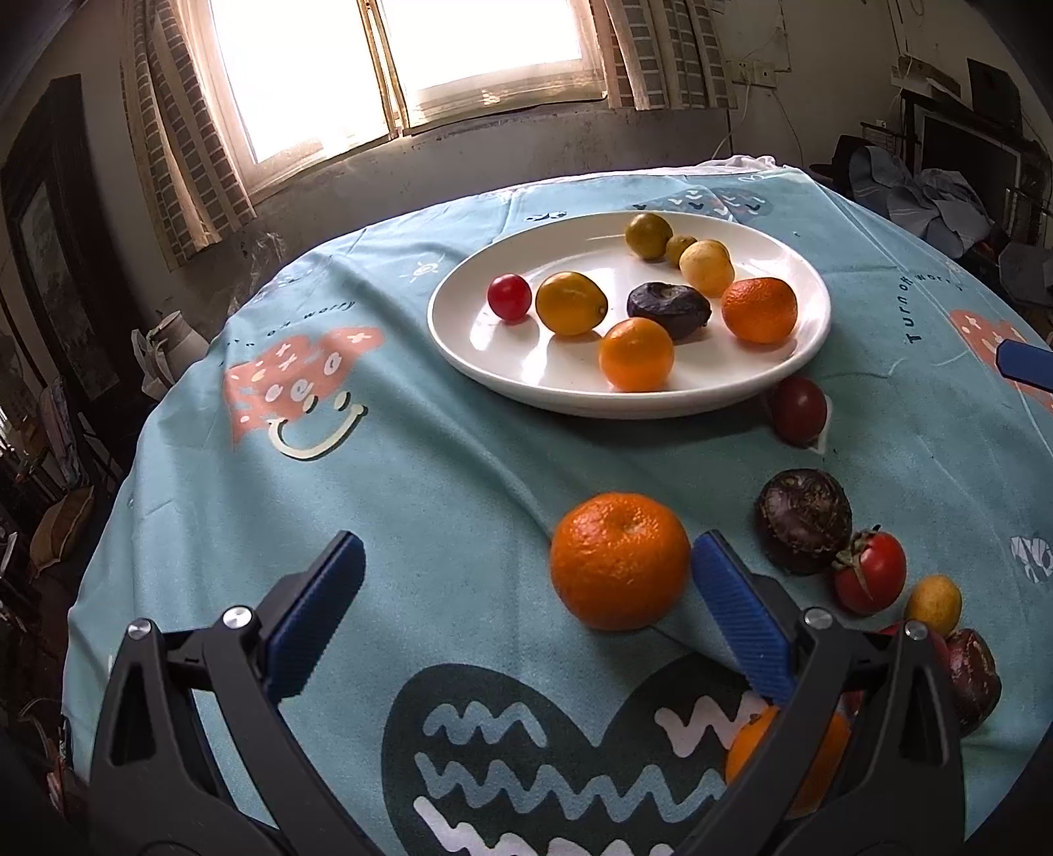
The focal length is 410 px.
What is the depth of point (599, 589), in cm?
10.4
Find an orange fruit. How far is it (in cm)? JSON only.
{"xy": [619, 554], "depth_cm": 10.5}
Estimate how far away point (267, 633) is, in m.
0.061
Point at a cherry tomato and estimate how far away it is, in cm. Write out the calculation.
Pixel: (510, 295)
Edges: (503, 274), (516, 321)
Apparent size = sqrt((516 - 503)^2 + (321 - 274)^2) = 49 px
Real size ≈ 3.2 cm
Distance from the camera = focal length * real size / apparent size = 410 * 3.2 / 49 = 26.8 cm
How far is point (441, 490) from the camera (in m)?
0.177
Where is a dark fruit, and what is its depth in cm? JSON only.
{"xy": [682, 310], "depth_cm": 20.2}
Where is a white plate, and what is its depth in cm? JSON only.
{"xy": [543, 369], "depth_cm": 22.1}
